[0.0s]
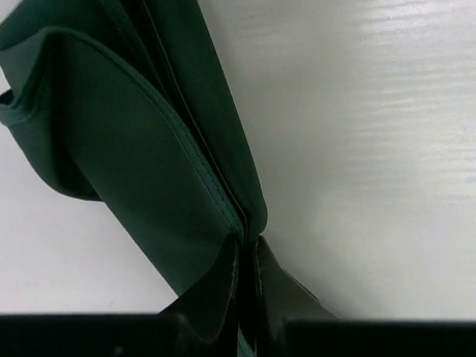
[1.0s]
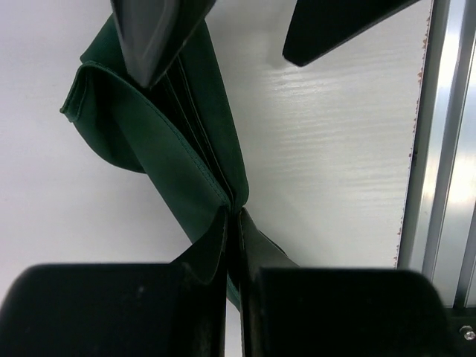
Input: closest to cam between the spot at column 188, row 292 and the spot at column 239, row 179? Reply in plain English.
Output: I'd say the spot at column 188, row 292.
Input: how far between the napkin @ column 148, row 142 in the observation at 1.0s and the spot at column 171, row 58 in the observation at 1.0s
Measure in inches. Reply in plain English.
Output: approx 3.0 inches
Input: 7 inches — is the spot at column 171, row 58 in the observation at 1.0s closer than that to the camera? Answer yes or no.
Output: Yes.
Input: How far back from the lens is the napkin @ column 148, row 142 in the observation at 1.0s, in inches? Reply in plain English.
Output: It's about 6.0 inches away.
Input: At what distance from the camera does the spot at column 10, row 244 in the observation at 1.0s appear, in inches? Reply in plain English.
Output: Around 9.0 inches.
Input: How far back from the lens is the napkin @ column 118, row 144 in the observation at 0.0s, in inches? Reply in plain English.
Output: About 6.2 inches.
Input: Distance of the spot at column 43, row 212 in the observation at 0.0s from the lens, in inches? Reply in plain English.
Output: Somewhere near 8.2 inches.
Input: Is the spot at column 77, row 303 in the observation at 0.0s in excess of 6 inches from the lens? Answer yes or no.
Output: Yes.
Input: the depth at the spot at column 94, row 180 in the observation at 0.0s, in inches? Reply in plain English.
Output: The depth is 6.7 inches.
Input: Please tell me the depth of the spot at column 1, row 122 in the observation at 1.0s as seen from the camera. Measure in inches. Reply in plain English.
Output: Its depth is about 7.7 inches.
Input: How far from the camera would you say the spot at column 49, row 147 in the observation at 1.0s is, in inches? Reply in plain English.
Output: Approximately 7.9 inches.
